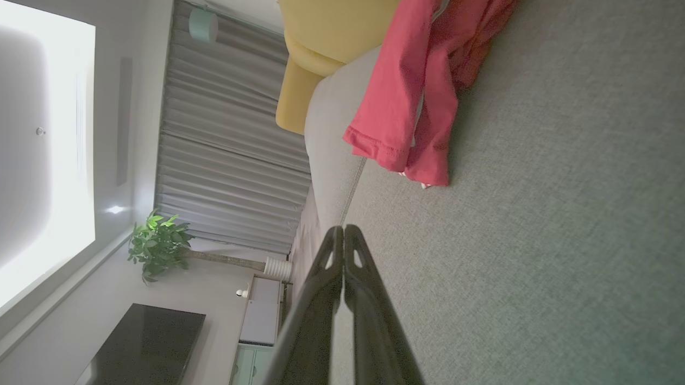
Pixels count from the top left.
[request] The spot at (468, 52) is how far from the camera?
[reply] 19.9 cm, roughly.
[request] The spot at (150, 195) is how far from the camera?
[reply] 371.3 cm, roughly.
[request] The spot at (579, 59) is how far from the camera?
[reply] 13.7 cm, roughly.
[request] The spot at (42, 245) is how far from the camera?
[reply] 244.6 cm, roughly.
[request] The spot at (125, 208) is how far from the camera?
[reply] 362.2 cm, roughly.
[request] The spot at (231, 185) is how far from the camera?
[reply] 389.7 cm, roughly.
